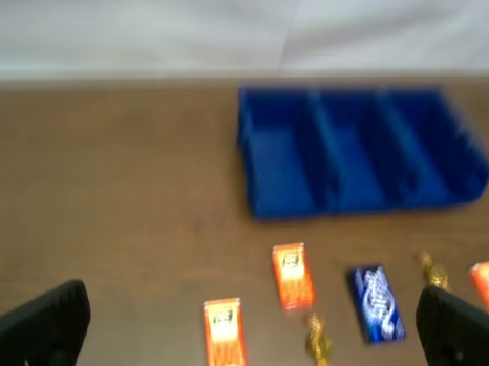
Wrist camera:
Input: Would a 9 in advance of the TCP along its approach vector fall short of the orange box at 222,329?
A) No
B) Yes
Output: A
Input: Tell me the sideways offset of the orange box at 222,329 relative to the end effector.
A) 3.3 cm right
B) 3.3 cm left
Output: B
